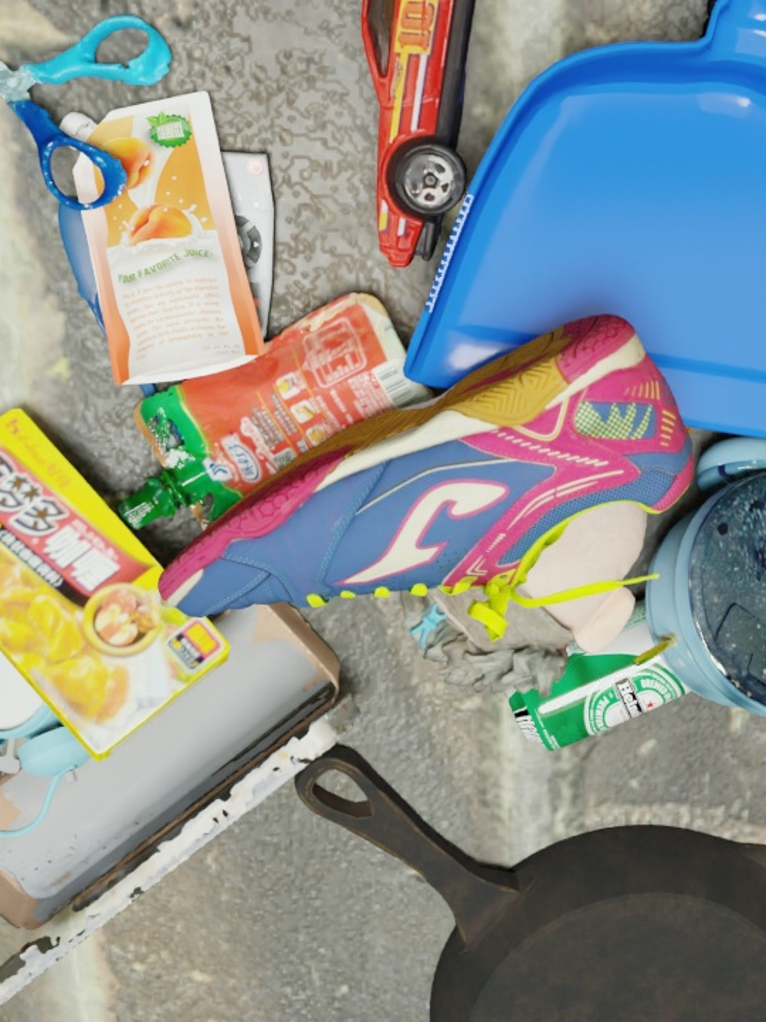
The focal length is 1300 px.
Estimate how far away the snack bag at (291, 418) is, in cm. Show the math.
Edge pixels: (119, 504), (405, 354)
Actual size ≈ 15.1 cm
Size in pixels = sqrt((405 - 119)^2 + (504 - 354)^2) = 323 px
Distance = focal length * actual size / size in pixels = 1300 * 15.1 / 323 = 60.8 cm
